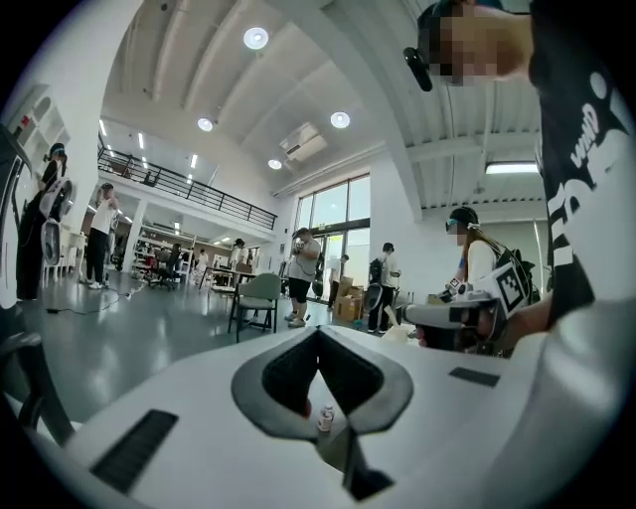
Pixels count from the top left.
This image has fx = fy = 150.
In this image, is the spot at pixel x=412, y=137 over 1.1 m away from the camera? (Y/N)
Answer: Y
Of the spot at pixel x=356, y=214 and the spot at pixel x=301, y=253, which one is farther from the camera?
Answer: spot at pixel x=356, y=214
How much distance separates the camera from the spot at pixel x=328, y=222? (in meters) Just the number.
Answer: 5.19
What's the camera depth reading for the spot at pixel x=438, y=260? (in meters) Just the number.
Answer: 2.60
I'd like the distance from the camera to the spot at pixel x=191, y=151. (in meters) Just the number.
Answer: 4.03
